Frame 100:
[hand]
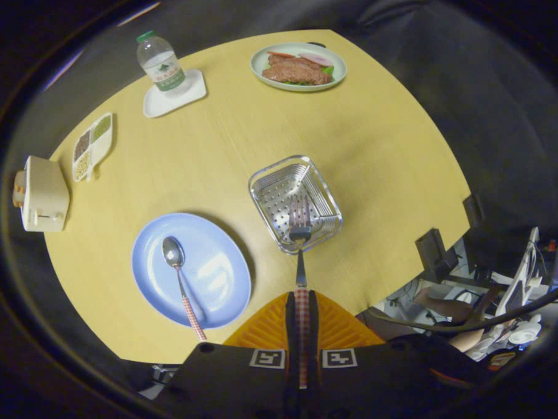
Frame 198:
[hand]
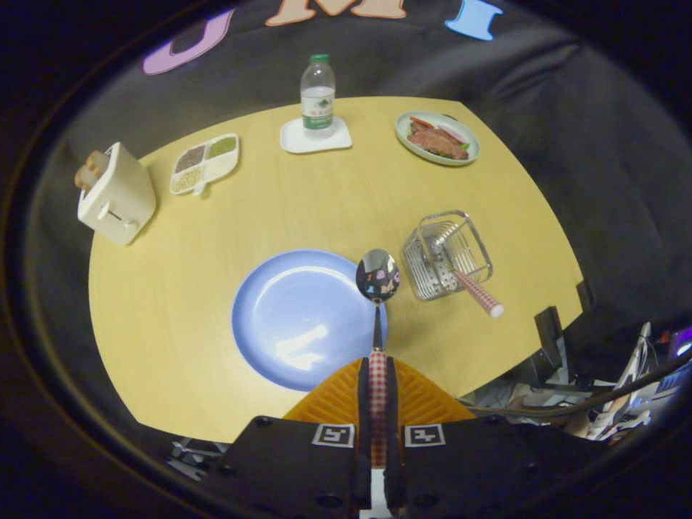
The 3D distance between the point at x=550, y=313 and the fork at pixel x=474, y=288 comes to 288 mm.
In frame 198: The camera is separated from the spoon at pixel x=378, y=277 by 201 mm.
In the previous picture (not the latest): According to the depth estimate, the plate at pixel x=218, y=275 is 292 mm from the camera.
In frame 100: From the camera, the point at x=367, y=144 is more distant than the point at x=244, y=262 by 56 mm.
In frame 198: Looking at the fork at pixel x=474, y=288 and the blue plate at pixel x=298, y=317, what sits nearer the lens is the fork.
